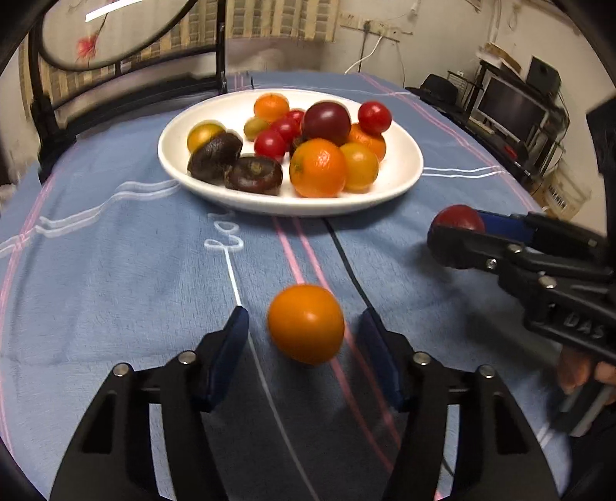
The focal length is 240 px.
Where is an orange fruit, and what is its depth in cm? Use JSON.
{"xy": [306, 325], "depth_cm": 9.3}
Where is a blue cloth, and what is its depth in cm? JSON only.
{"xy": [116, 270], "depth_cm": 12.3}
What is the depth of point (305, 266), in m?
0.14
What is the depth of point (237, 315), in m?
0.10
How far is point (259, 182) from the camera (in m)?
0.15
